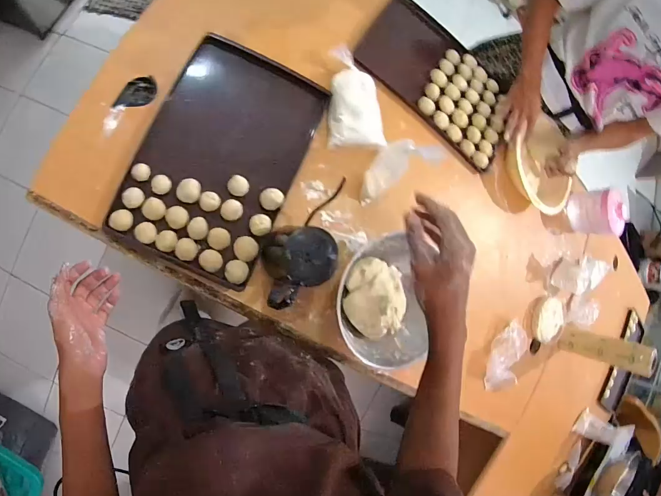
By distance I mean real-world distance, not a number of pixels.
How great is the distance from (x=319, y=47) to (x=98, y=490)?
0.731 meters

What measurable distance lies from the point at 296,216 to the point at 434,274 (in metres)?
0.277

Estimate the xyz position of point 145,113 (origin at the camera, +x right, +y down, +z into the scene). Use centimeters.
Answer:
(-27.5, -21.5, 52.0)

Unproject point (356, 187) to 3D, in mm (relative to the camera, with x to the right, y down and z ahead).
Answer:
(47, -106, 672)

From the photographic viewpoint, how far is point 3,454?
67.2 centimetres

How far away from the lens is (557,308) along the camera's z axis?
34.01 inches

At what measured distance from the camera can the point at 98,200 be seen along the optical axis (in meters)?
0.498

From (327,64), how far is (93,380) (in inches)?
23.58

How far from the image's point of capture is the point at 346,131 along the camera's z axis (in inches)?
25.09

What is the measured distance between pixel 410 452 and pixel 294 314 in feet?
1.011

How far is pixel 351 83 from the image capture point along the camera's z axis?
0.624m

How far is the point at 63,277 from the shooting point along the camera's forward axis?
0.358 metres

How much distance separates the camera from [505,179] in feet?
2.667

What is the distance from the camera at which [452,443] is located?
394mm

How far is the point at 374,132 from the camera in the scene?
649 mm

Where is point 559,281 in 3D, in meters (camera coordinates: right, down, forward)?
(0.598, 0.071, 0.863)

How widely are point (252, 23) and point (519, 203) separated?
68.8 cm
